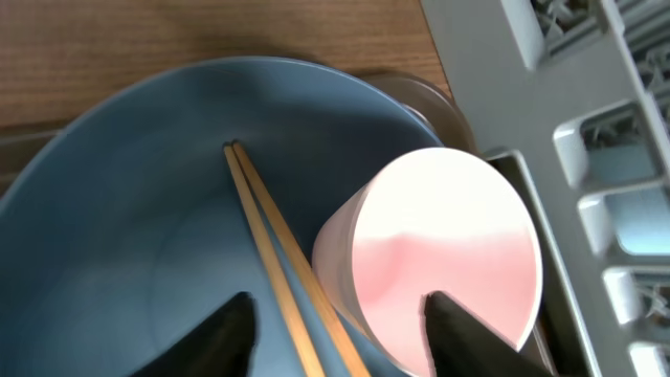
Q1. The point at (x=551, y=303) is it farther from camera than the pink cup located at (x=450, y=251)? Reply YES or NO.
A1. YES

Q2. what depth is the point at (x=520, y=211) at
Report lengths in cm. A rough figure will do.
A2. about 12 centimeters

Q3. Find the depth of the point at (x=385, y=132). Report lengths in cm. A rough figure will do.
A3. about 17 centimeters

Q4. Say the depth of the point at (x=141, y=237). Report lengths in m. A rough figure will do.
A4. about 0.16 meters

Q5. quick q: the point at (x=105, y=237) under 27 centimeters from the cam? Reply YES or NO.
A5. YES

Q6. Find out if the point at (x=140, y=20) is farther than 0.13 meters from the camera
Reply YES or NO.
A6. YES

